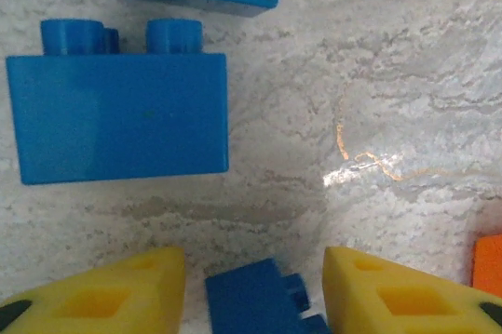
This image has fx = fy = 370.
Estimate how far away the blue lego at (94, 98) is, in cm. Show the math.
Physical span ≈ 3.1 cm
Opposite edges: (11, 104), (226, 90)
Apparent span = √((226 − 11)² + (104 − 90)²) = 215 px
Distance = focal length × physical span ÷ apparent span = 370 × 3.1 ÷ 215 = 5.3 cm
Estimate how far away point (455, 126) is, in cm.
10.3
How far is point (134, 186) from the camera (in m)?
0.09
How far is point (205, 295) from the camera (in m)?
0.10
